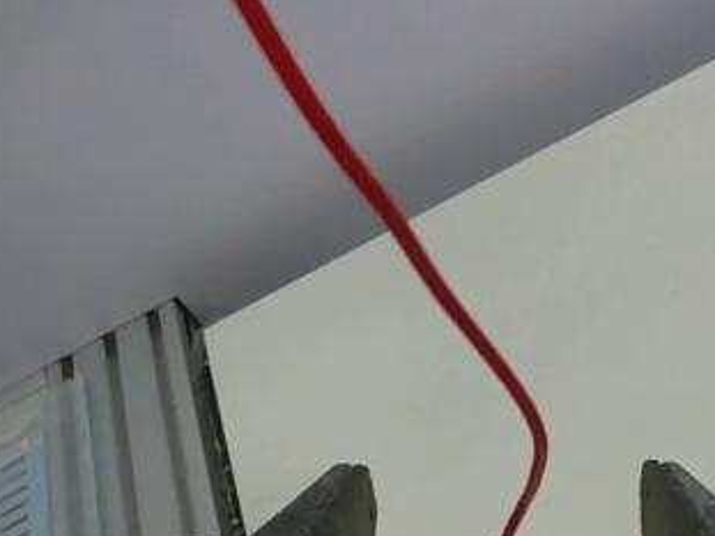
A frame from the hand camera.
pixel 1,116 camera distance - 53.9 cm.
which nearer pixel 428,180 vs pixel 83,51 - Pixel 83,51.
distance from camera to pixel 403,212 - 62.7 cm.
pixel 10,343 depth - 62.3 cm.
